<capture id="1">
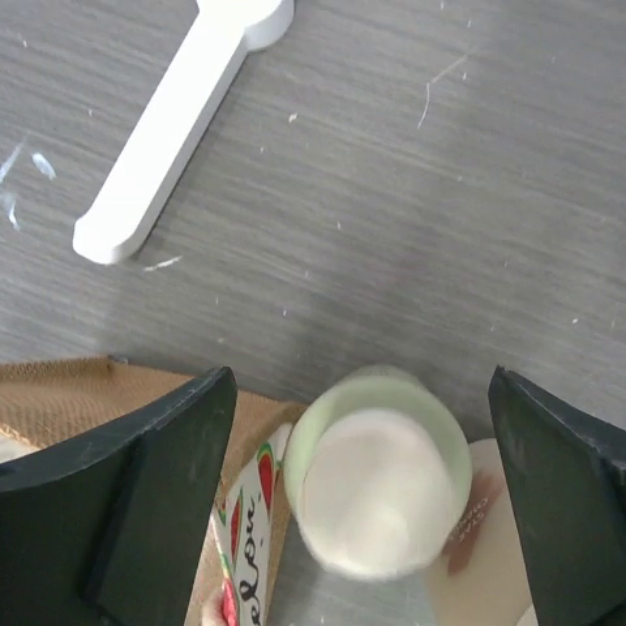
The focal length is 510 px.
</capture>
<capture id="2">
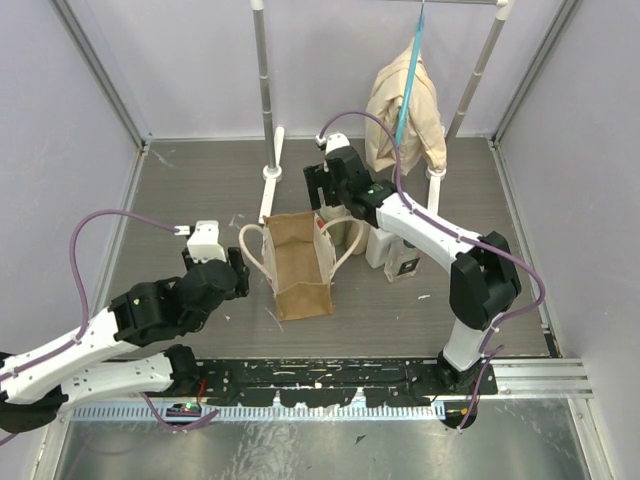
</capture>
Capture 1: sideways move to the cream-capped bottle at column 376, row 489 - Right 0.4 cm
